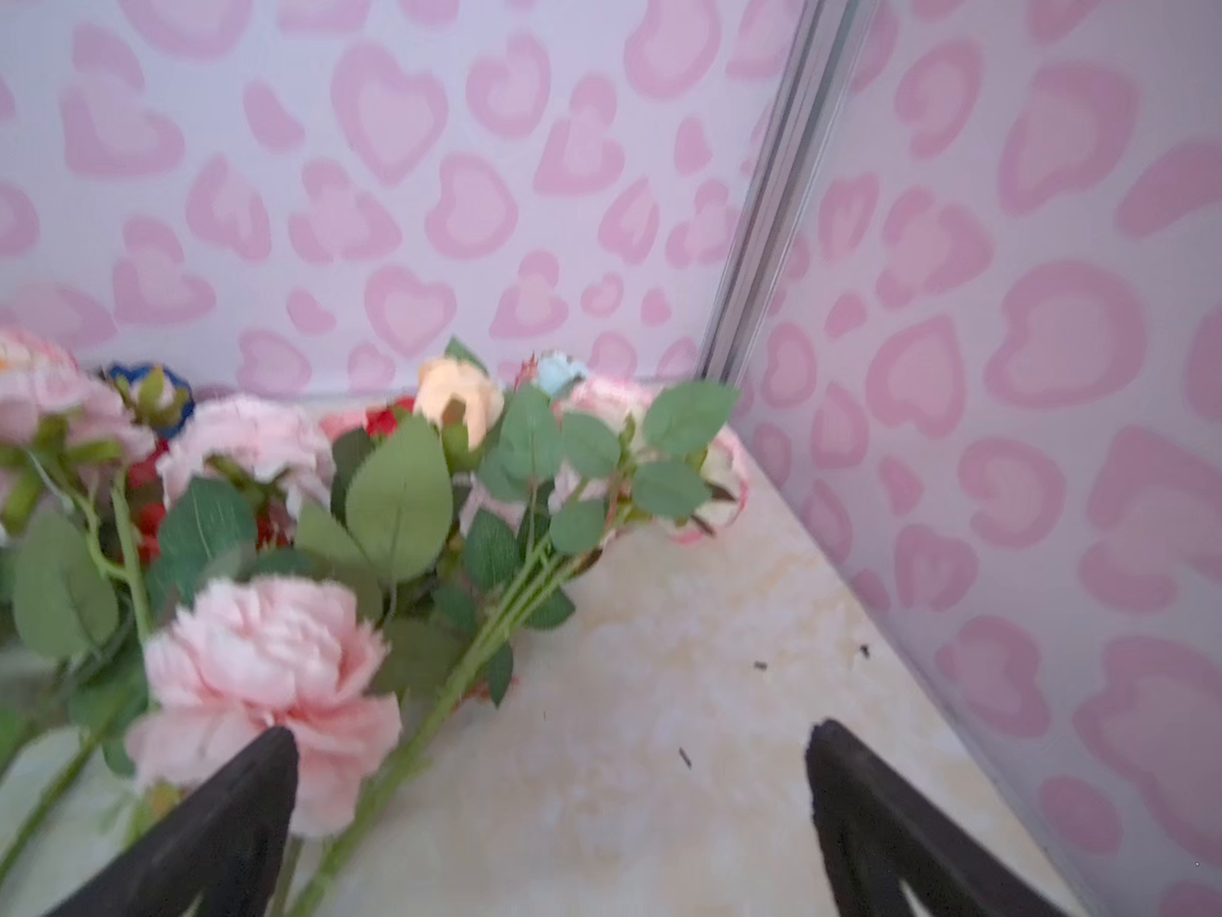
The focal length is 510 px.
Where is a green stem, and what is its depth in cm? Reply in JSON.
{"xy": [72, 769], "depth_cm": 21.2}
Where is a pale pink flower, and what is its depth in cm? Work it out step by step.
Location: (260, 660)
Endpoints: (144, 654), (399, 735)
Apparent size = sqrt((399 - 144)**2 + (735 - 654)**2) = 268 px
Physical size ~ 7.4 cm
Distance = focal length * physical size / apparent size = 510 * 7.4 / 268 = 14.1 cm
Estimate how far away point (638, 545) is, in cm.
33.7
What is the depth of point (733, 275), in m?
0.458
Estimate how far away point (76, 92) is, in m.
0.303
